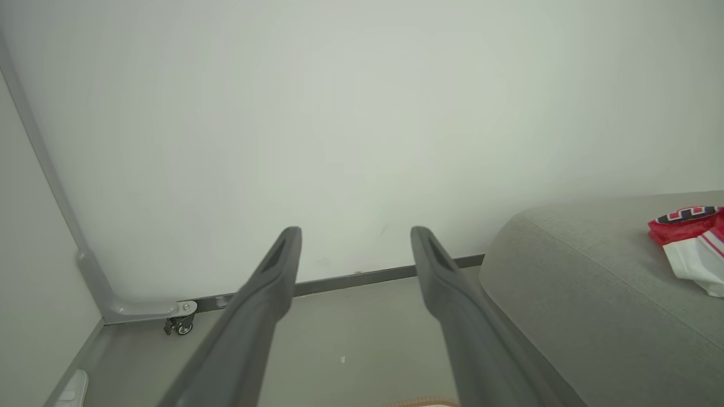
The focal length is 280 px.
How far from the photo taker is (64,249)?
49.5 cm

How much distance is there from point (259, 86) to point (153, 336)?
0.630 m

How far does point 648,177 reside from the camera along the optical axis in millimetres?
1004

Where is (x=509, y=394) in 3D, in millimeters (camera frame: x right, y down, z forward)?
(29, 39, 53)

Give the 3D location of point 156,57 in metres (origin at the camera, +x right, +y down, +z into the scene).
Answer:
(-0.361, -0.243, 0.471)

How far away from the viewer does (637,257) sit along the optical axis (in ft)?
1.417

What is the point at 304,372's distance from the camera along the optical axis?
1.902 ft

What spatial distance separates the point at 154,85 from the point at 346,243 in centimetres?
54.0

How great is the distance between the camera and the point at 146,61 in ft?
1.538

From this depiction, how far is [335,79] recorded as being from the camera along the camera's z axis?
1.862 ft

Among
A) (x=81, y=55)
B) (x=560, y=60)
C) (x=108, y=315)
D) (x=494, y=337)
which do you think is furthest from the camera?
(x=560, y=60)

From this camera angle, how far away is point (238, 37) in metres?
0.492

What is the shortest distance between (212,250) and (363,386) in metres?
0.453

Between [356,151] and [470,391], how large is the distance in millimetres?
604

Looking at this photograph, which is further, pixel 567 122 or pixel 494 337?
pixel 567 122

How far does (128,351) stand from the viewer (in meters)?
0.592

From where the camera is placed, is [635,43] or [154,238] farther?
[635,43]

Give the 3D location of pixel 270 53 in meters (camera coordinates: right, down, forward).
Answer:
(-0.172, -0.269, 0.516)

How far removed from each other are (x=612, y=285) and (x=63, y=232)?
0.971 metres

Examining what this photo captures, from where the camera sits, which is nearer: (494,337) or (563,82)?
(494,337)

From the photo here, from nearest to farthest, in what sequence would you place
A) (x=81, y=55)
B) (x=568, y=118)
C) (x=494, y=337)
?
(x=494, y=337), (x=81, y=55), (x=568, y=118)

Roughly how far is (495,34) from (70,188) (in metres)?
0.937

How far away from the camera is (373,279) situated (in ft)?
2.725
